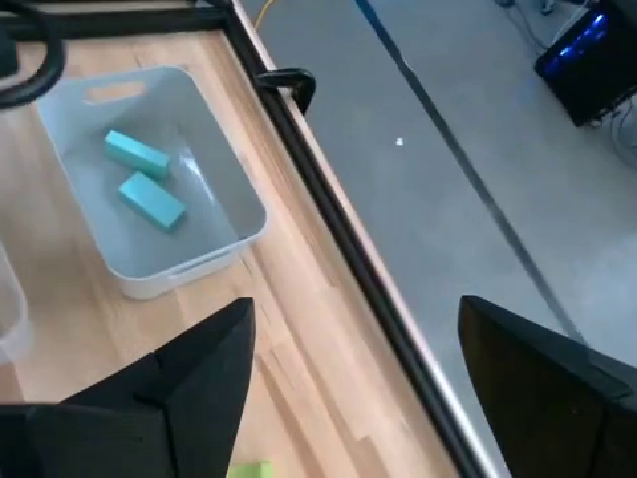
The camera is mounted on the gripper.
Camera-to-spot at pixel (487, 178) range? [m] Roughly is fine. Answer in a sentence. The camera is separated from the spot at pixel (487, 178) by 2.0 metres.
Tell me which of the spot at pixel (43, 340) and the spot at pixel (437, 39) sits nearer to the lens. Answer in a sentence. Looking at the spot at pixel (43, 340) and the spot at pixel (437, 39), what sits nearer the lens is the spot at pixel (43, 340).
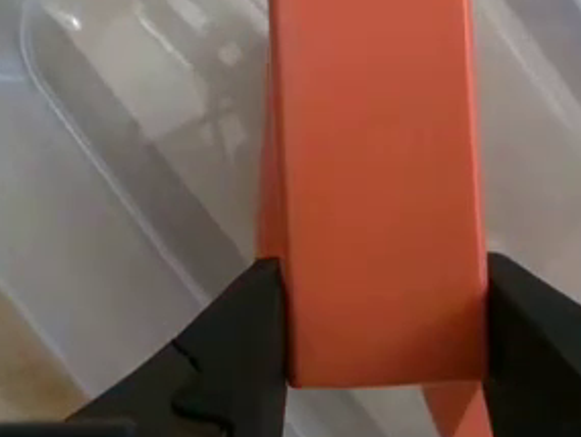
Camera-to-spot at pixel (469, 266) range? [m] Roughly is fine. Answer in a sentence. The camera is separated from the spot at pixel (469, 266) by 0.1 metres.
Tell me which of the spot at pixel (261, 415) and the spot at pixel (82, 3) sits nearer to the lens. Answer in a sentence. Looking at the spot at pixel (261, 415) and the spot at pixel (82, 3), what sits nearer the lens is the spot at pixel (261, 415).
